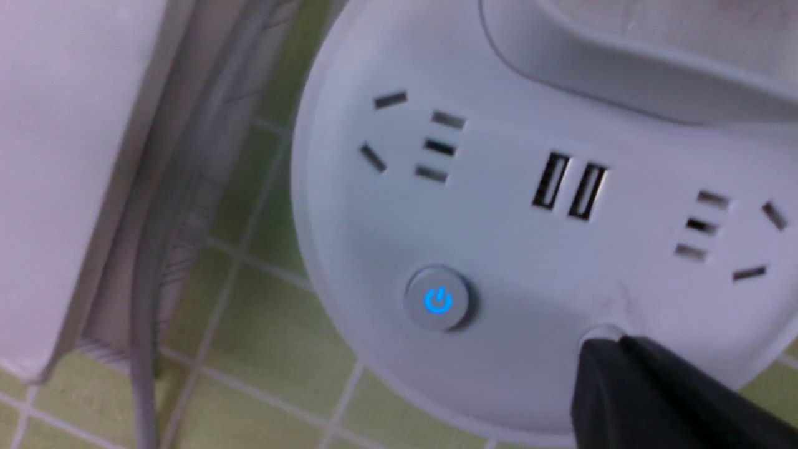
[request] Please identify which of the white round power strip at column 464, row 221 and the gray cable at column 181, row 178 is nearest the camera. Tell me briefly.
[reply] Should be the white round power strip.
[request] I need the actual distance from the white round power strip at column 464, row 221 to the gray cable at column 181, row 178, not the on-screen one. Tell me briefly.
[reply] About 8.3 cm apart.
